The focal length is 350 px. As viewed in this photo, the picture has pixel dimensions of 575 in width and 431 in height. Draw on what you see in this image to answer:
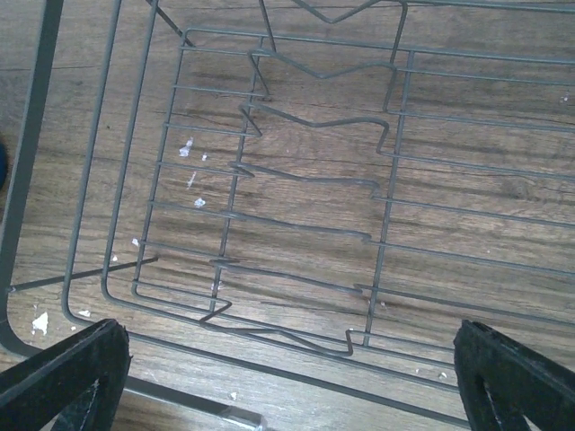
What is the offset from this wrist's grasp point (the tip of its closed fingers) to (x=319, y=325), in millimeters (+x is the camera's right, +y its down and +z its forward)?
(23, 47, 164)

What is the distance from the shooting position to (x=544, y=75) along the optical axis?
0.793 ft

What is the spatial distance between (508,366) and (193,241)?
238mm

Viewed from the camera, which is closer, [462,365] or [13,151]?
[462,365]

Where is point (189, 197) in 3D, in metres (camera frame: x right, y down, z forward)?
(-0.077, -0.015, 0.280)

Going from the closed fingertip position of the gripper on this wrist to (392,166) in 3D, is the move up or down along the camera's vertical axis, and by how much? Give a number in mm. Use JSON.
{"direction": "up", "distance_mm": 67}

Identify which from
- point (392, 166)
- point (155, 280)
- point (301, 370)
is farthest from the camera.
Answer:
point (155, 280)

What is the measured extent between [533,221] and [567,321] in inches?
2.78

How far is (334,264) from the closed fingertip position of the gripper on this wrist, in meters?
0.17

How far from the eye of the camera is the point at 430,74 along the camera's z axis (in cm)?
25.2

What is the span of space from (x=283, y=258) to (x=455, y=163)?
136mm

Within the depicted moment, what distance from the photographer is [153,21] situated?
0.782ft

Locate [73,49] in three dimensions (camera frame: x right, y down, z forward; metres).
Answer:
(-0.185, -0.144, 0.301)

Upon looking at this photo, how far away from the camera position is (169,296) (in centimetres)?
27.9

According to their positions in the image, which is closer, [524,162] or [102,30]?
[524,162]

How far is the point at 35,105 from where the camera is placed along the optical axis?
0.17m

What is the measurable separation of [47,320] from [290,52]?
300mm

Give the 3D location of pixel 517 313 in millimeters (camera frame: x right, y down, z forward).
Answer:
(160, 68, 238)

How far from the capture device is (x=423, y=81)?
0.26 metres

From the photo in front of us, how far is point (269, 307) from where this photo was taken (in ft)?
0.87

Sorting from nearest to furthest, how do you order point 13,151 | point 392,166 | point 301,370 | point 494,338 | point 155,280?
point 494,338 < point 392,166 < point 301,370 < point 155,280 < point 13,151

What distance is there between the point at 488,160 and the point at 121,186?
25.4 cm

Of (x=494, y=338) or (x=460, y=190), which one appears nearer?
(x=494, y=338)

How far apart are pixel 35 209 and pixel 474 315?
0.36m

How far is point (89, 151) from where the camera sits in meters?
0.21

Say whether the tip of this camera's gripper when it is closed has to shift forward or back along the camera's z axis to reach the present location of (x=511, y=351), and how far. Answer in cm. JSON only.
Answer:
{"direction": "back", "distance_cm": 2.3}

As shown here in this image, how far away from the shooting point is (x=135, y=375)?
0.922 ft
